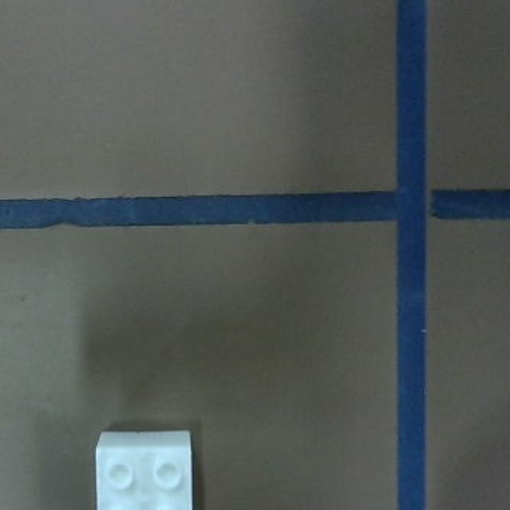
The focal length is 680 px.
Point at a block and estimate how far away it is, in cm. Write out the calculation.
Pixel: (142, 465)
Edge pixels: (96, 487), (191, 485)
Size in pixels = sqrt((191 - 96)**2 + (487 - 485)**2) = 95 px
Physical size ~ 3.1 cm
Distance = focal length * physical size / size in pixels = 680 * 3.1 / 95 = 22.2 cm
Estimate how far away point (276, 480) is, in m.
0.241
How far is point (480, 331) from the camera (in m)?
0.235
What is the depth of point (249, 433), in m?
0.240
